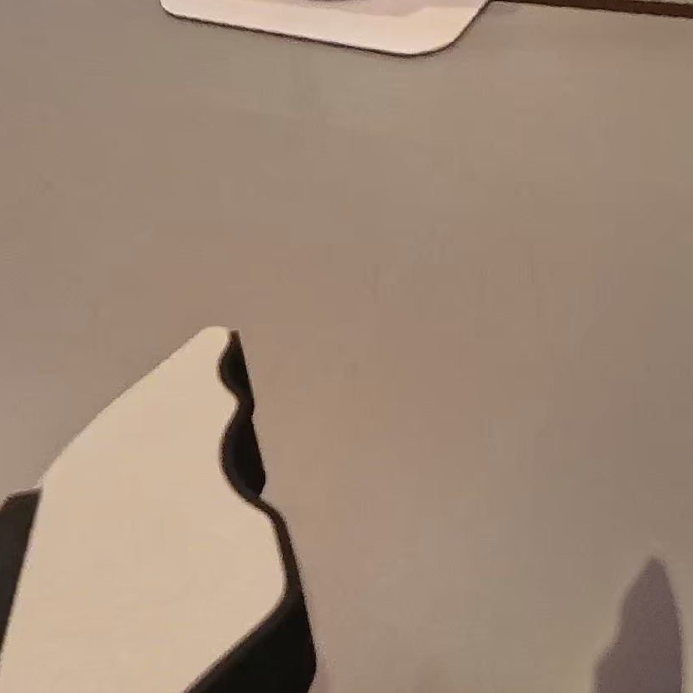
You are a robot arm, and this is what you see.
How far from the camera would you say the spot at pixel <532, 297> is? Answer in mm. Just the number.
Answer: 288
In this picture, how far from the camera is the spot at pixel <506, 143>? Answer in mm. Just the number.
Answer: 358
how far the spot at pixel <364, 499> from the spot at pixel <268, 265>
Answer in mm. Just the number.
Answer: 136
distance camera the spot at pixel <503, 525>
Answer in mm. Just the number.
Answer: 228
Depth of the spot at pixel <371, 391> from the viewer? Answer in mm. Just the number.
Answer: 279
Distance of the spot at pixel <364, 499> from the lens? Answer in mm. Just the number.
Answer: 250
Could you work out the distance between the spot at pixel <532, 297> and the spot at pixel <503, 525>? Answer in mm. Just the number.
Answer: 107
